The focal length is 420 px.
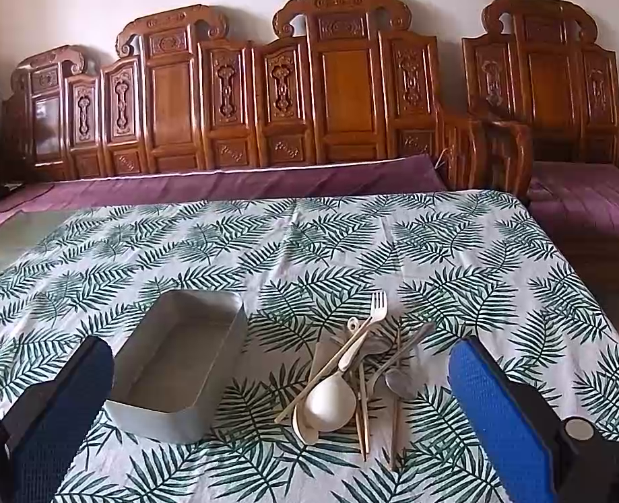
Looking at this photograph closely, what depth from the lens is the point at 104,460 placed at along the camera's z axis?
35.7cm

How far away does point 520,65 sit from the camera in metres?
1.32

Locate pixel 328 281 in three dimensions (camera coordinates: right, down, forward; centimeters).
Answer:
(2.9, 4.7, 63.9)

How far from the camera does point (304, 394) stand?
1.402 feet

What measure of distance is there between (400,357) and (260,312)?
211mm

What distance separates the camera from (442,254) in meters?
0.68

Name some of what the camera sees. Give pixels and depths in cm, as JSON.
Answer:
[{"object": "cream fork", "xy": [378, 313], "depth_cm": 55.8}, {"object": "metal spoon", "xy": [400, 378], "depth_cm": 44.5}, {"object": "empty grey metal tray", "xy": [181, 365], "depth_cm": 48.9}, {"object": "cream spoon", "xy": [329, 405], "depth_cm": 39.8}]

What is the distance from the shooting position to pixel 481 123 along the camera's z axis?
3.215ft

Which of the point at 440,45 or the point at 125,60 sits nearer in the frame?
the point at 440,45

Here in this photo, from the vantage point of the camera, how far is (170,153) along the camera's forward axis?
1.61 metres

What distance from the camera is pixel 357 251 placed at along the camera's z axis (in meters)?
0.71

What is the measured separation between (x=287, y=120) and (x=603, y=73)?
1326 mm

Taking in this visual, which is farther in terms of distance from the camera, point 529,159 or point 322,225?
point 529,159

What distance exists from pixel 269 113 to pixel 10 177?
4.684 feet

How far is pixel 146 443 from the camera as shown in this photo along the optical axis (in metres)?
0.38

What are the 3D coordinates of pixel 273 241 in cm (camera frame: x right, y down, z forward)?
(-6.7, -1.9, 76.7)

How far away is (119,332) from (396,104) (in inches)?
49.54

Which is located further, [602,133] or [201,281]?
[602,133]
